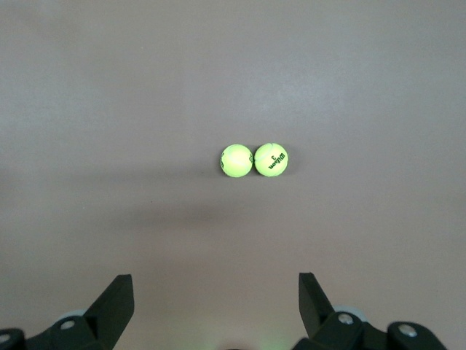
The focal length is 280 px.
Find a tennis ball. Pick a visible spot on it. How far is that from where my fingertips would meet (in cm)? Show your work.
Where the fingertips would meet: pixel (216, 278), depth ≈ 16.4 cm
Tennis ball: pixel (237, 157), depth ≈ 55.8 cm
Forward = object depth - fingertip depth = 55.8 - 16.4 = 39.4 cm
Right of the fingertips ≈ 1.5 cm
Down from the fingertips ≈ -9.7 cm
Total distance = sqrt(forward^2 + right^2 + down^2) = sqrt(39.4^2 + 1.5^2 + (-9.7)^2) = 40.6 cm
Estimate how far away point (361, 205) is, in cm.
62.7
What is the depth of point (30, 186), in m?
0.65
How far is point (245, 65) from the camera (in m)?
0.58
